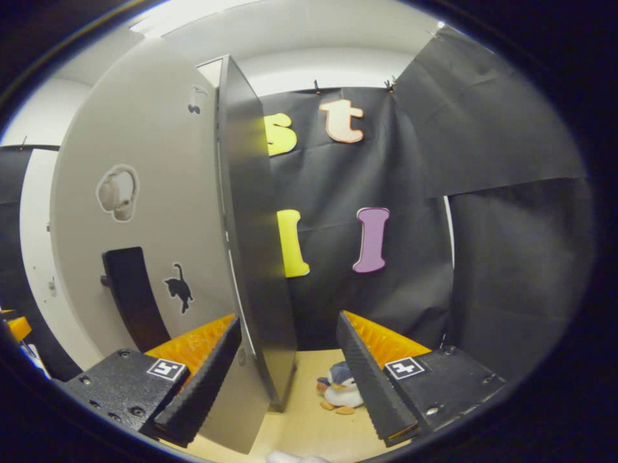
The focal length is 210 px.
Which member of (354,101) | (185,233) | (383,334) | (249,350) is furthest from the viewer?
(354,101)

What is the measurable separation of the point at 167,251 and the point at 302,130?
853 millimetres

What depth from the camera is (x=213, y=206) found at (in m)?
0.264

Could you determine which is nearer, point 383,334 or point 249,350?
point 383,334

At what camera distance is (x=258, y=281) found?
1.159 ft

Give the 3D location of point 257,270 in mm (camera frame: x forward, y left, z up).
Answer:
(362, 93, -81)

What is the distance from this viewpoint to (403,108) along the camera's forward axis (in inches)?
29.01

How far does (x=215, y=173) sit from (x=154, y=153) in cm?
13.0

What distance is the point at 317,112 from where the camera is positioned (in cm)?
80.8

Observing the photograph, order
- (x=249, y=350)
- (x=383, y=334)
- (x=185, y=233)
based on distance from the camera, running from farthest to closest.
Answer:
(x=249, y=350)
(x=185, y=233)
(x=383, y=334)

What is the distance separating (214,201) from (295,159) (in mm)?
636

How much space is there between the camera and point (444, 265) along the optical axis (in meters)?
0.742

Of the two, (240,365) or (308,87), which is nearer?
(240,365)

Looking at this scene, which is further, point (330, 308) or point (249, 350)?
point (330, 308)

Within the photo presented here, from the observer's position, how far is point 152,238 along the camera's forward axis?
14.6 centimetres

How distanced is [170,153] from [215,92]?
235 mm

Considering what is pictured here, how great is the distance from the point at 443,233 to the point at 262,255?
2.465 feet

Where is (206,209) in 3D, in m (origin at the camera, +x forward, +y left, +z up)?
(0.246, 0.134, 0.034)

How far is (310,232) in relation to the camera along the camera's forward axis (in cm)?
82.3

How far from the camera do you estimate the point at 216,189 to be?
0.277 meters

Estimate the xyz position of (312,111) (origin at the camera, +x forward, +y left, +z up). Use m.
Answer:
(0.813, -0.035, 0.637)

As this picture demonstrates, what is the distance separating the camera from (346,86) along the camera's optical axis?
789mm

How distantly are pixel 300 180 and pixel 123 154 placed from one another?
0.746 meters
